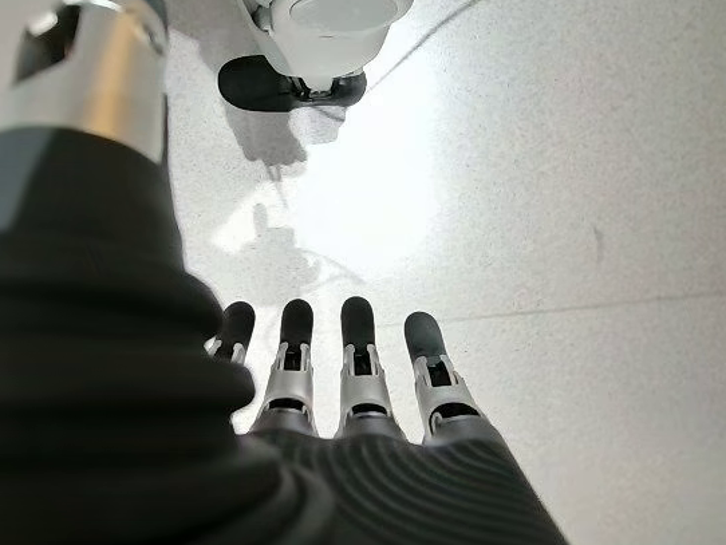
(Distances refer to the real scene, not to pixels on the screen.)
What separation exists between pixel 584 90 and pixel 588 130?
0.053 metres

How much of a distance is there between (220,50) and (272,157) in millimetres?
147

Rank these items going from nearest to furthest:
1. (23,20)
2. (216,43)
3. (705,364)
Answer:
(23,20), (216,43), (705,364)

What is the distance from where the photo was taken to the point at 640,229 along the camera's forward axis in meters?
0.644

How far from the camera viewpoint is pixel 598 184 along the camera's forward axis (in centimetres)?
61.7

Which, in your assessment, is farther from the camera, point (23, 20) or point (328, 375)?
point (328, 375)

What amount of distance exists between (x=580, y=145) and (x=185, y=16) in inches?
21.37

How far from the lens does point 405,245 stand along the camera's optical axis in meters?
0.580

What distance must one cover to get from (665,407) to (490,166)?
433 mm

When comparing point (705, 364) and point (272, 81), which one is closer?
point (272, 81)

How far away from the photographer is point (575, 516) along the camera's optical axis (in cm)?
70.7

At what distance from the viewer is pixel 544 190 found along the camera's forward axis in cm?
59.9

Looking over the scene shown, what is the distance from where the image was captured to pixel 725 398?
717 mm

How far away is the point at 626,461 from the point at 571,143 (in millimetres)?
462

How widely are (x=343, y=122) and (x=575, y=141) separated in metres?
0.315

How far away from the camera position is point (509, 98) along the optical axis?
567 millimetres

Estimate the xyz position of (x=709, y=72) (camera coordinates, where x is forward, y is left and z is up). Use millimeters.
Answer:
(633, -473, 280)

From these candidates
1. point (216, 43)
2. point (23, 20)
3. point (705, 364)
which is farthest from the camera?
point (705, 364)

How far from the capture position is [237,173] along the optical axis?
52.5cm

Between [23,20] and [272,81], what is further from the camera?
[272,81]

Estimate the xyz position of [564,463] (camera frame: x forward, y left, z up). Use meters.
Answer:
(0.687, -0.282, -0.270)

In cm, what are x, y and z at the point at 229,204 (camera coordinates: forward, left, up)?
(53.1, 17.6, 9.0)

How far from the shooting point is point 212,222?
0.532 metres
